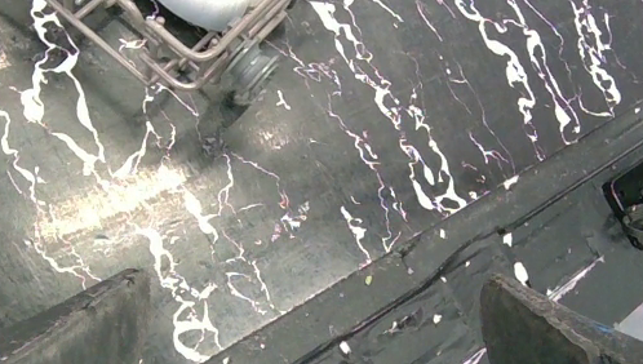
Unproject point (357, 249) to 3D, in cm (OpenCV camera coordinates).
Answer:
(2.5, 4.8, 39.5)

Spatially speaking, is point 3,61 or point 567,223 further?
point 567,223

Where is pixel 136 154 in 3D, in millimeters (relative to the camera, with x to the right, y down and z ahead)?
(-116, -17, 353)

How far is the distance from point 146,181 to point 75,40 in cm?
10.0

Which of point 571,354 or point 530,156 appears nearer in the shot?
point 571,354

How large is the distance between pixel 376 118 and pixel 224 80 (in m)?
0.119

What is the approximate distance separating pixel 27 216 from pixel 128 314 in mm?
223

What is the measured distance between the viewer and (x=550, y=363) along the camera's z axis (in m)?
0.102

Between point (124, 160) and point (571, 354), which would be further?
point (124, 160)

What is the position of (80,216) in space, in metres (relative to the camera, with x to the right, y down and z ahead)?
(-0.143, 0.020, 0.330)

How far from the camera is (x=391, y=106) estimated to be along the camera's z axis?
0.439m

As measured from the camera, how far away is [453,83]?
18.52 inches

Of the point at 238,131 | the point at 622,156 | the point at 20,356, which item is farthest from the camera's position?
the point at 622,156

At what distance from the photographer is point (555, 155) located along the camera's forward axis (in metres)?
0.498

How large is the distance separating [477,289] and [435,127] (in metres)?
0.132

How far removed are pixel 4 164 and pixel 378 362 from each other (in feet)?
0.877

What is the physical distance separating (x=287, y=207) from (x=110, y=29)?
16.4 centimetres

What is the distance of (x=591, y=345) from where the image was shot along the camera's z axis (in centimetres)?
9.1

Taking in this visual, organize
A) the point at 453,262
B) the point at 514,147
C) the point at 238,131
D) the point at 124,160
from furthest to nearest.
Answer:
the point at 514,147
the point at 453,262
the point at 238,131
the point at 124,160

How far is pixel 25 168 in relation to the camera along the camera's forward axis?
0.325 m

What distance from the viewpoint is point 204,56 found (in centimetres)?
27.8

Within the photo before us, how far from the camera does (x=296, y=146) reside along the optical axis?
1.305ft

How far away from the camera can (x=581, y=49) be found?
1.788 ft
